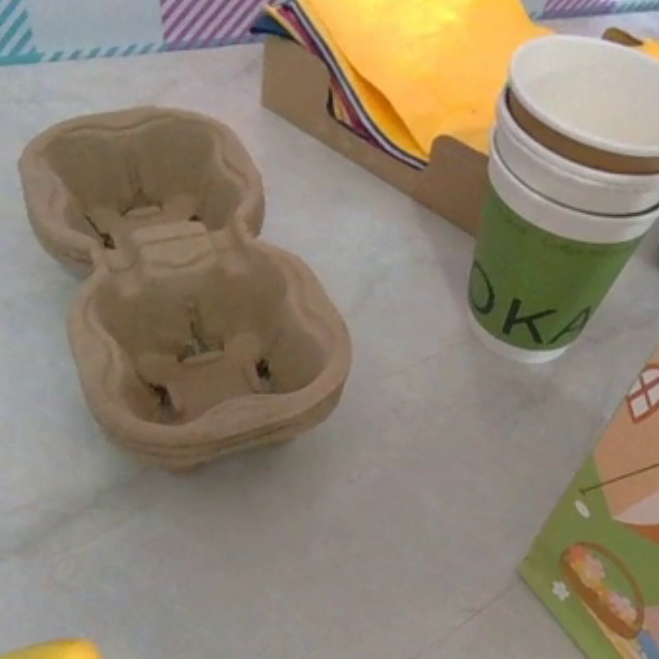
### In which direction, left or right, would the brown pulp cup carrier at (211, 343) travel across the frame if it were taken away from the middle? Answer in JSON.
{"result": "left"}

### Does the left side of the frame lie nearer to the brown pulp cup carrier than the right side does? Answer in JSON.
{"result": "yes"}

